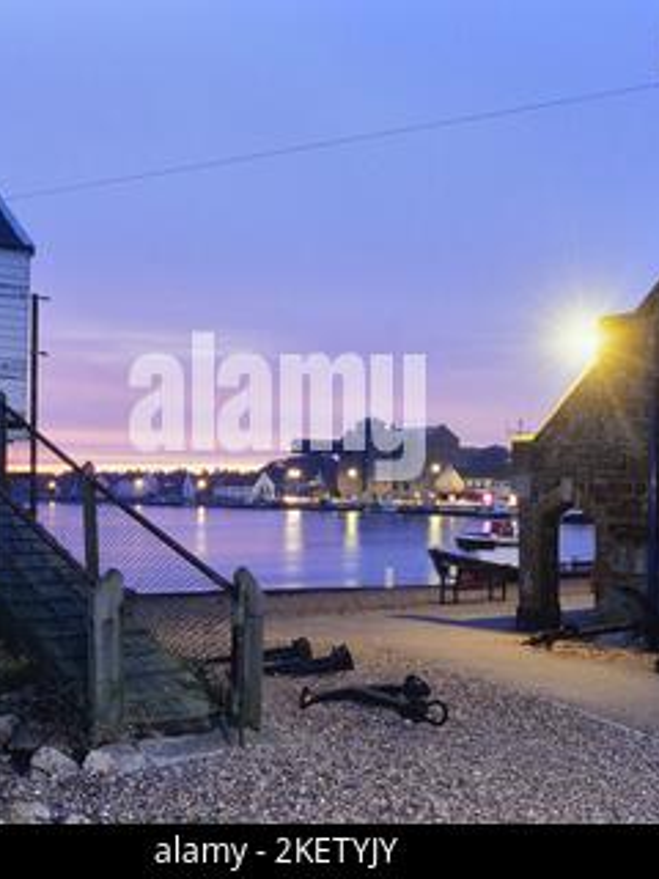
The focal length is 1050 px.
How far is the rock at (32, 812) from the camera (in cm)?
795.3
